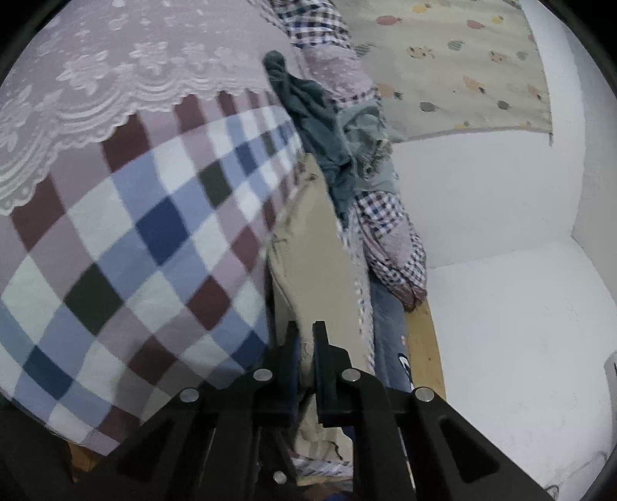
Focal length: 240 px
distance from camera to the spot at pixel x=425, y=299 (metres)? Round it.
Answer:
1.51 m
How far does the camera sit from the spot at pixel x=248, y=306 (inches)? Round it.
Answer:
6 in
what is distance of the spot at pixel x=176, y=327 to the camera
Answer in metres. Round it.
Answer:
0.11 m
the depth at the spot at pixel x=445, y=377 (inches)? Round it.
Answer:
45 in
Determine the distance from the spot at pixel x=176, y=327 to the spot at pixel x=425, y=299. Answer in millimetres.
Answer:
1695 mm
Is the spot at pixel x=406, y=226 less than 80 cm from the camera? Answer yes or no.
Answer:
no
